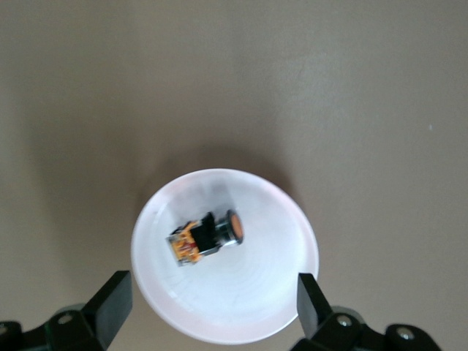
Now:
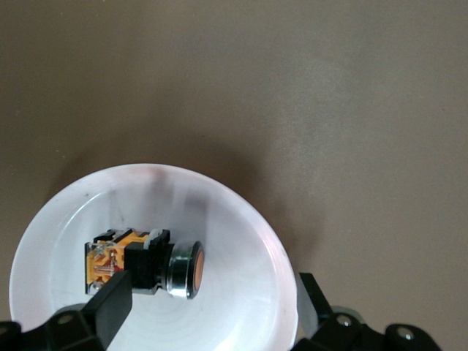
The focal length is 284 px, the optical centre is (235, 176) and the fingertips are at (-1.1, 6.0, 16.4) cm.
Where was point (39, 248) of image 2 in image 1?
[143, 254]
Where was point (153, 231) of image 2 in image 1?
[201, 215]
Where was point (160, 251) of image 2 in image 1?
[209, 223]
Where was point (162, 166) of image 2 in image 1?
[188, 175]
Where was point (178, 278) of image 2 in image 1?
[226, 235]
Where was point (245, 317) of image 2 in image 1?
[283, 245]
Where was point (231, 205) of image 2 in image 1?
[239, 179]
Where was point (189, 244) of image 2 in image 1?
[224, 214]
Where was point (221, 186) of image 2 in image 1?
[228, 170]
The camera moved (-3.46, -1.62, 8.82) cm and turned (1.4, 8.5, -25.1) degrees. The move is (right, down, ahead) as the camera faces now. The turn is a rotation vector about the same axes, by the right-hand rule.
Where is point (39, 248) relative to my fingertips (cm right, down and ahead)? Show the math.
Same point in image 1: (143, 254)
Lens distortion: small
Corrected for the turn = (143, 254) rotated by (-1.4, -8.5, 25.1) degrees = (66, 207)
Shift in y = 207 - 248 = -41 px
Pixels from centre = 207 - 176 = 31 px
Depth = (focal length × move down - pixels from centre × move ahead) / shift = (284 × (-1.62) - 31 × 8.82) / (-41) = (-460.08 - 273.42) / (-41) = -733.5 / (-41) = 17.9 cm
Right of the camera ≈ -12.5 cm
Down from the camera ≈ 4.6 cm
From the fingertips = (right, down, depth) - fingertips = (-12.5, 4.6, 17.9) - (-1.1, 6.0, 16.4) = (-11.4, -1.4, 1.5) cm
Between the fingers? no
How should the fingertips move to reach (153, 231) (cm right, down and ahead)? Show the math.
Same point in image 1: (201, 215)
Lens distortion: small
Corrected for the turn = (201, 215) rotated by (-1.4, -8.5, 25.1) degrees = (143, 195)
Shift in y = 195 - 231 = -36 px
Pixels from centre = 195 - 176 = 19 px
Depth = (focal length × move down - pixels from centre × move ahead) / shift = (284 × (-1.62) - 19 × 8.82) / (-36) = (-460.08 - 167.58) / (-36) = -627.66 / (-36) = 17.4 cm
Right of the camera = (x - centre x) × depth / focal length = (153 - 235) × 17.4 / 284 = -5.0 cm
Down from the camera = (y - centre y) × depth / focal length = (231 - 176) × 17.4 / 284 = 3.4 cm
From the fingertips = (right, down, depth) - fingertips = (-5.0, 3.4, 17.4) - (-1.1, 6.0, 16.4) = (-3.9, -2.6, 1.0) cm
Between the fingers? no
